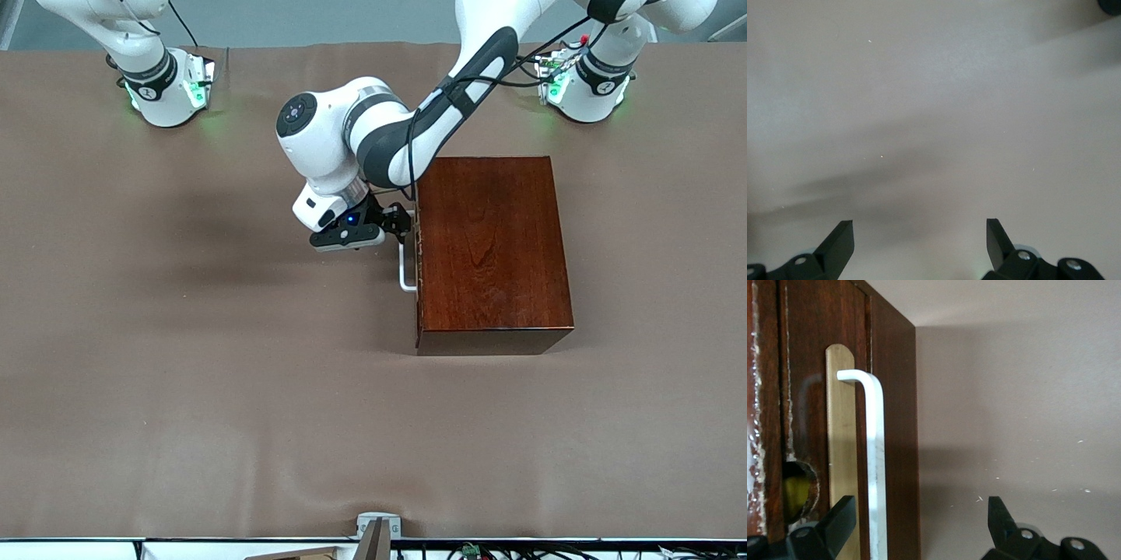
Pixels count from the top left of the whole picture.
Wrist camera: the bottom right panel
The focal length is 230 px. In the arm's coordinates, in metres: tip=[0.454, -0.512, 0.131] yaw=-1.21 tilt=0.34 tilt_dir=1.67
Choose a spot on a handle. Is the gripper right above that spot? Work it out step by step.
Handle: at (875, 454)
Going straight down, the gripper lands at: (963, 469)
Gap right in the image ≈ -0.028 m
Gap up in the image ≈ 0.040 m
Image right, in the arm's axes = (cos(yaw), sin(yaw)) = (cos(-1.21), sin(-1.21)) = (0.353, -0.936)
Image up, in the arm's axes = (-sin(yaw), cos(yaw)) = (0.936, 0.353)
Move = gap right × image right + gap up × image up = -0.028 × (0.353, -0.936) + 0.040 × (0.936, 0.353) = (0.028, 0.040) m
New position = tip + move = (0.454, -0.512) + (0.028, 0.040) = (0.482, -0.472) m
Distance to move = √(0.028² + 0.040²) = 0.049 m
Lined up (within 0.02 m)? 0.049 ≥ 0.02, so no
